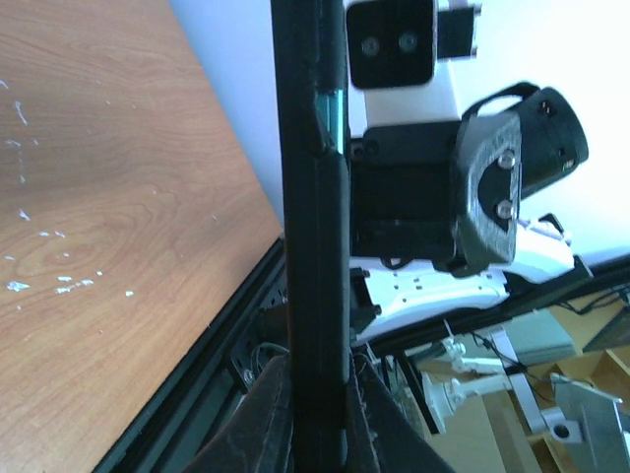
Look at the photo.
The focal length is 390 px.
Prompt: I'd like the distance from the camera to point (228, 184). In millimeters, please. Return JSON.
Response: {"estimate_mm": 602}

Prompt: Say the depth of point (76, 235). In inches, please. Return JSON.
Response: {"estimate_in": 12.0}

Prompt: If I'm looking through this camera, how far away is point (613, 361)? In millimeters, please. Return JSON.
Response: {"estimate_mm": 3519}

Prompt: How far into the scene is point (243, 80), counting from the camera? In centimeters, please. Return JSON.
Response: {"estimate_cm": 71.5}

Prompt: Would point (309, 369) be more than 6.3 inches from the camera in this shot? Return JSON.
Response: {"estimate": false}

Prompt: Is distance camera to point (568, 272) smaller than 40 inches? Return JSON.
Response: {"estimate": true}

